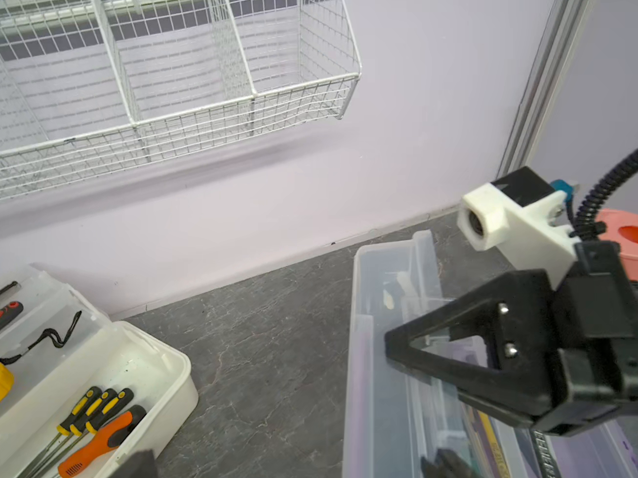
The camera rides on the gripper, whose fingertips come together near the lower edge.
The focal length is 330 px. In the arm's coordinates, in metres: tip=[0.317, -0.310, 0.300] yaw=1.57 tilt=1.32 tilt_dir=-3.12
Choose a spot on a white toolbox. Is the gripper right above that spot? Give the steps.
White toolbox: at (163, 370)
Where the gripper would land: below the picture
Gap right in the picture: about -0.190 m
Gap up in the picture: about 0.231 m
Picture right, in the arm's axes = (cos(yaw), sin(yaw)) = (cos(1.57), sin(1.57)) = (0.001, 1.000)
Picture up, in the arm's axes = (-sin(yaw), cos(yaw)) = (-1.000, 0.001)
Move = gap right * picture right + gap up * picture up = -0.190 * (0.001, 1.000) + 0.231 * (-1.000, 0.001) = (-0.231, -0.190) m
New position = tip + move = (0.317, -0.310) + (-0.231, -0.190) = (0.086, -0.500) m
Distance to move = sqrt((-0.231)^2 + (-0.190)^2) = 0.299 m
Lined up (within 0.02 m)? 0.299 >= 0.02, so no
